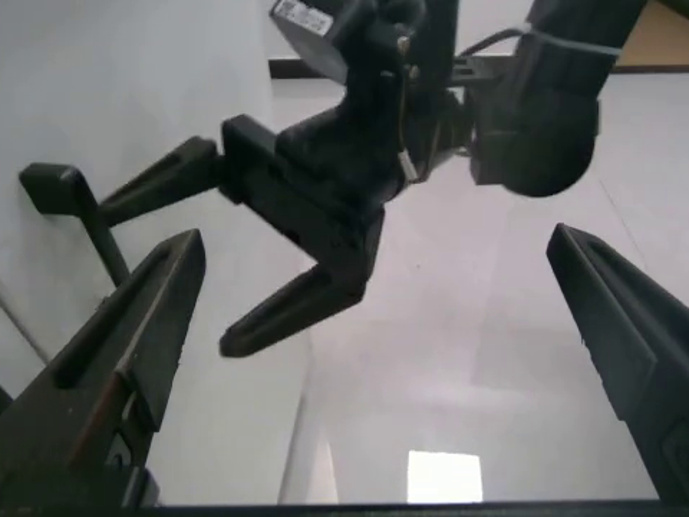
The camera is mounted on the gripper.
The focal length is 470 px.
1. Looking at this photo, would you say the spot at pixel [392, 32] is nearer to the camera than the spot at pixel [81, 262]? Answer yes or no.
yes
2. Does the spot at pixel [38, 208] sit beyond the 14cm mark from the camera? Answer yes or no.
yes
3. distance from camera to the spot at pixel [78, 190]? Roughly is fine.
The camera is separated from the spot at pixel [78, 190] by 21cm.
